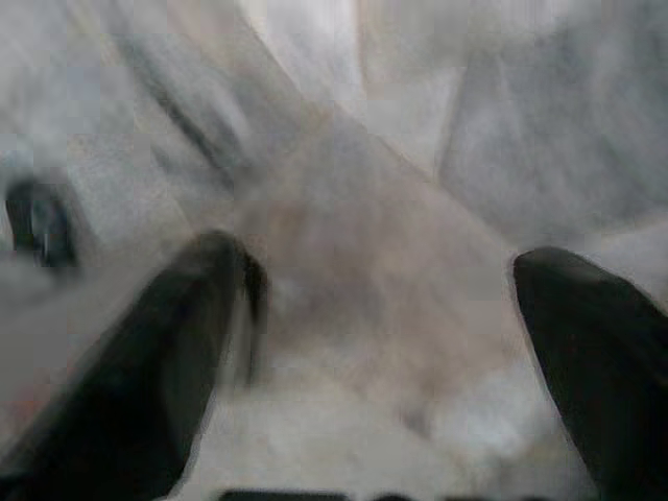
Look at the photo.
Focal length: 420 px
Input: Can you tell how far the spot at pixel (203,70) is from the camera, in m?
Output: 0.569 meters
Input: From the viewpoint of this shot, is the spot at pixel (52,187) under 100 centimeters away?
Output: yes
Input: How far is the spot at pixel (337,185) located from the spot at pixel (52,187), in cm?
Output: 39.1 centimeters
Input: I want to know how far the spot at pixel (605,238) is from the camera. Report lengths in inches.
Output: 25.5 inches
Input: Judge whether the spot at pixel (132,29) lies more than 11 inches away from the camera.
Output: yes
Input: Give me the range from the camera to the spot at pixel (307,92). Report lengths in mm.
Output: 583 millimeters
